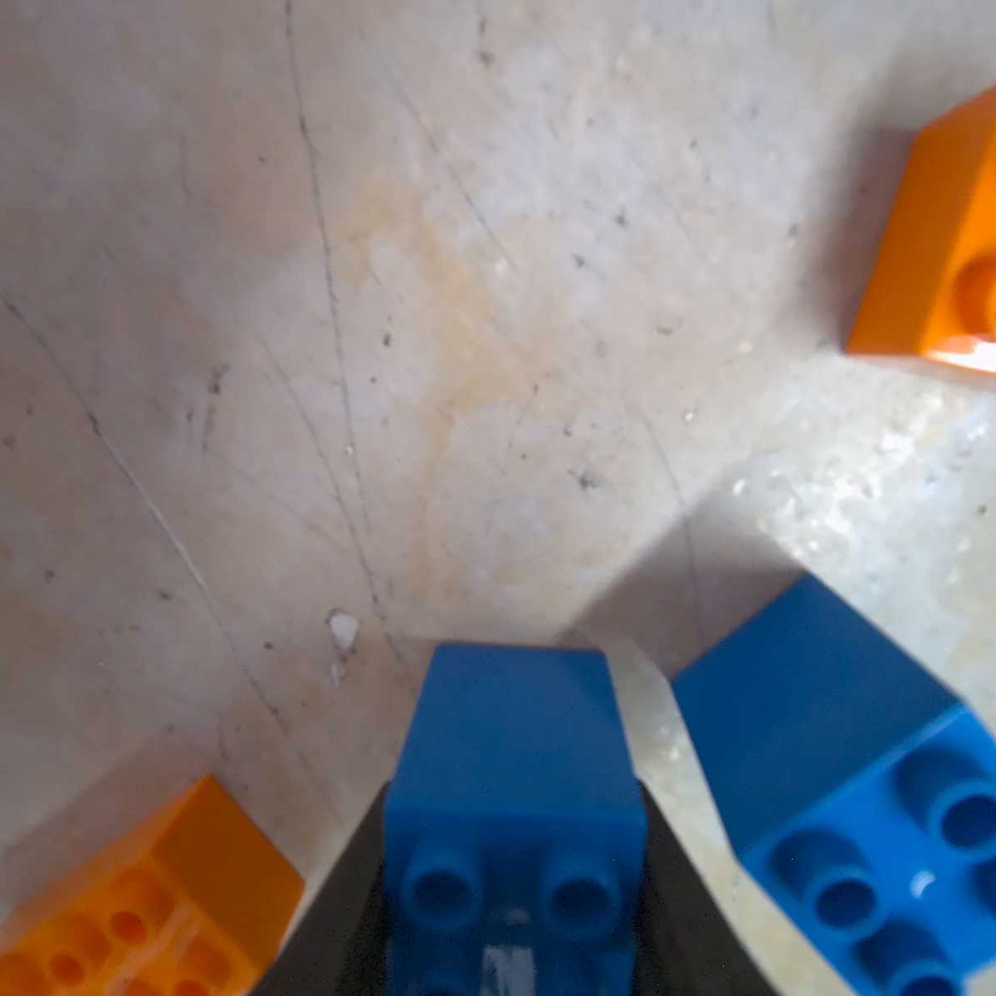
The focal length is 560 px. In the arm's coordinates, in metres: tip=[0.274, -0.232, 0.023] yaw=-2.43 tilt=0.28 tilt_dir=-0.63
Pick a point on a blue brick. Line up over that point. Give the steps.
Blue brick: pixel (515, 801)
Where the gripper would land: (509, 808)
Offset right in the image ≈ 0.002 m
Offset up in the image ≈ 0.021 m
Image right, in the arm's axes = (cos(yaw), sin(yaw)) = (cos(-2.43), sin(-2.43)) = (-0.757, -0.653)
Image up, in the arm's axes = (-sin(yaw), cos(yaw)) = (0.653, -0.757)
Move = offset right × image right + offset up × image up = 0.002 × (-0.757, -0.653) + 0.021 × (0.653, -0.757) = (0.012, -0.017) m
Target = tip + move = (0.274, -0.232) + (0.012, -0.017) = (0.286, -0.249) m
Length of the move = √(0.012² + (-0.017)²) = 0.021 m
Already lined up (within 0.02 m)? 0.021 ≥ 0.02, so no
